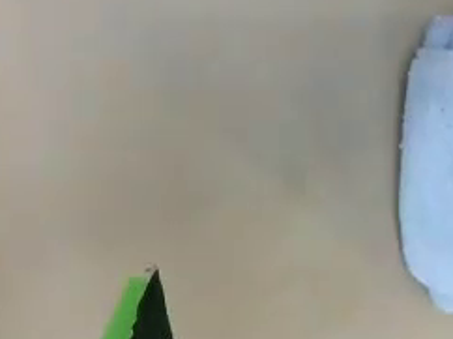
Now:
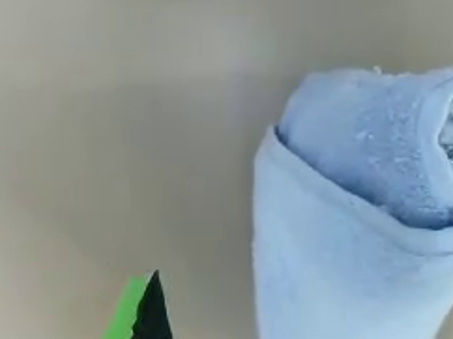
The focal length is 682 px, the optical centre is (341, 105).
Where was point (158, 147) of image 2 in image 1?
[319, 71]
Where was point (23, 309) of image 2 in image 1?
[185, 220]
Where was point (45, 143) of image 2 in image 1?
[222, 67]
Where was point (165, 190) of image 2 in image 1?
[323, 106]
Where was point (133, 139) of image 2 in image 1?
[299, 64]
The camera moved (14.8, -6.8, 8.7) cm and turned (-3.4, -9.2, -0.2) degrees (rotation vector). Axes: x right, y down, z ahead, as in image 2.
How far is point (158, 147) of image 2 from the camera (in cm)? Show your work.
In image 1: (319, 71)
Lens distortion: too large to triangulate
Depth: about 33.9 cm
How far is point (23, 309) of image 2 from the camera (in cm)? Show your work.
In image 1: (185, 220)
Lens distortion: too large to triangulate
Depth: about 34.3 cm
